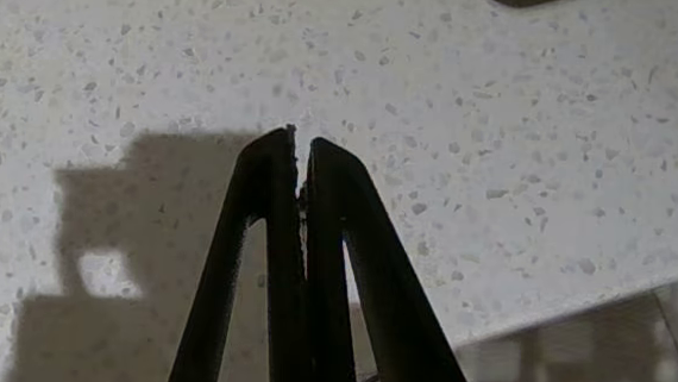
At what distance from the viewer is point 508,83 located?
276mm

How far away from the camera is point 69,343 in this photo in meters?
0.225

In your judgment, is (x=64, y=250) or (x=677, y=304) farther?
(x=677, y=304)

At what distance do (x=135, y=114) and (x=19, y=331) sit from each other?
0.262 feet

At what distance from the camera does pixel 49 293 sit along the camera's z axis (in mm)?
229

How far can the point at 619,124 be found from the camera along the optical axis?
278mm

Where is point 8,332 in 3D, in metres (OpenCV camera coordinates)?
(-0.101, 0.043, 0.223)

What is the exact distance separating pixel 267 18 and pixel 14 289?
12.6 centimetres

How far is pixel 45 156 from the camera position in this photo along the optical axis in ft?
0.798

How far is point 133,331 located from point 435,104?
0.126 meters

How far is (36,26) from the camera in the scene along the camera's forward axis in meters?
0.258

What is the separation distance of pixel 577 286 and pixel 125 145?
0.149 m

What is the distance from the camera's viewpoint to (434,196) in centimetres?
25.8

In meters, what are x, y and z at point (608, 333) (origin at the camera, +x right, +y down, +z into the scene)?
(0.336, 0.182, 1.046)

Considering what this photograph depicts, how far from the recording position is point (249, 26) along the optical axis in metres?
0.271

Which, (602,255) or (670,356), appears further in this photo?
(670,356)

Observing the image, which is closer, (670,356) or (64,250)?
(64,250)

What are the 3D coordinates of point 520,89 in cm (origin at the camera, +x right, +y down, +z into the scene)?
(6.0, -3.4, 27.6)

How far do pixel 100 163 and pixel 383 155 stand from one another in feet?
0.307

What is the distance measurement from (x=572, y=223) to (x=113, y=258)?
0.145 meters

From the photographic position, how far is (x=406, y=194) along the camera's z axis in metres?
0.258
